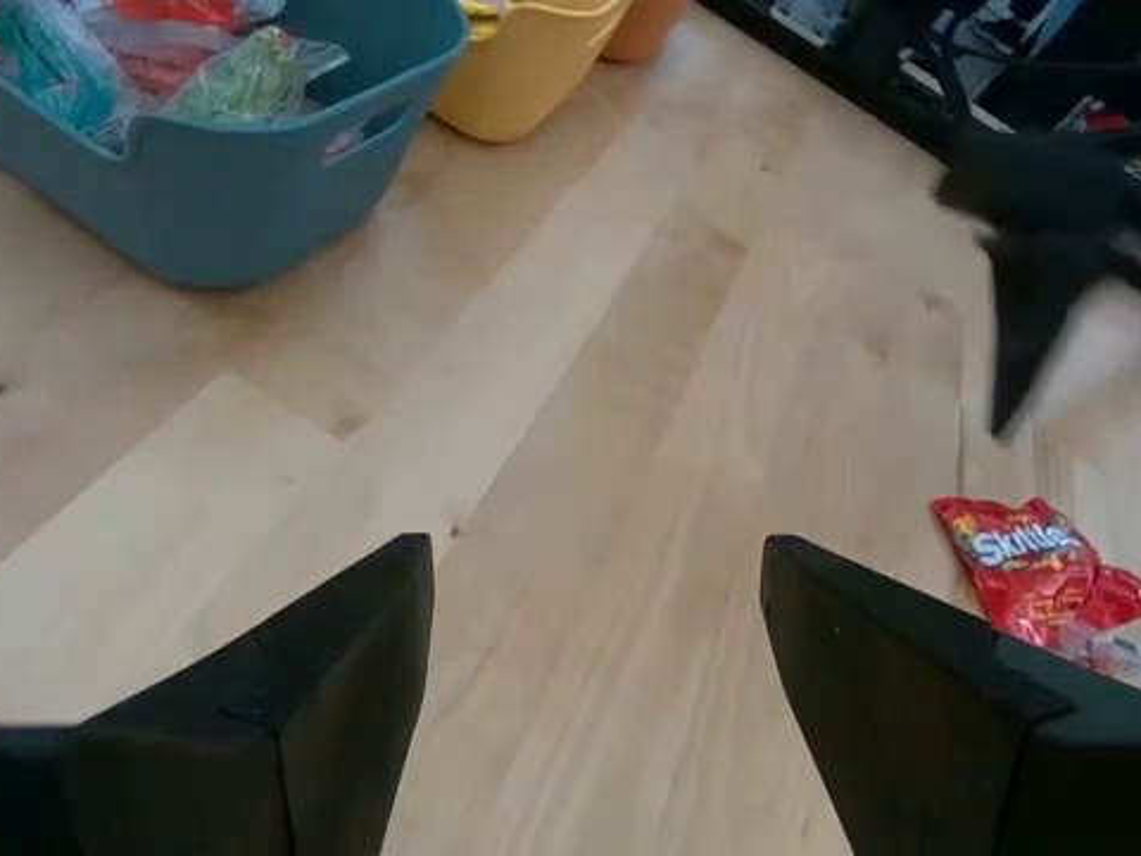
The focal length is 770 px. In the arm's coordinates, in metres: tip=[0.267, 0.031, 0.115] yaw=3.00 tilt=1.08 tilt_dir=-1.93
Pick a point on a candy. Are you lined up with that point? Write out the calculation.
Candy: at (1032, 571)
Going straight down, the gripper lands at: (399, 793)
Offset right in the picture ≈ 0.260 m
Offset up in the picture ≈ 0.109 m
Picture right, in the arm's axes = (cos(yaw), sin(yaw)) = (cos(3.00), sin(3.00)) = (-0.990, 0.141)
Picture up, in the arm's axes = (-sin(yaw), cos(yaw)) = (-0.141, -0.990)
Move = offset right · picture right + offset up · picture up = 0.260 · (-0.990, 0.141) + 0.109 · (-0.141, -0.990) = (-0.273, -0.071) m
Target = tip + move = (0.267, 0.031) + (-0.273, -0.071) = (-0.006, -0.040) m
Length of the move = √((-0.273)² + (-0.071)²) = 0.282 m
Lined up (within 0.02 m)? 0.282 ≥ 0.02, so no
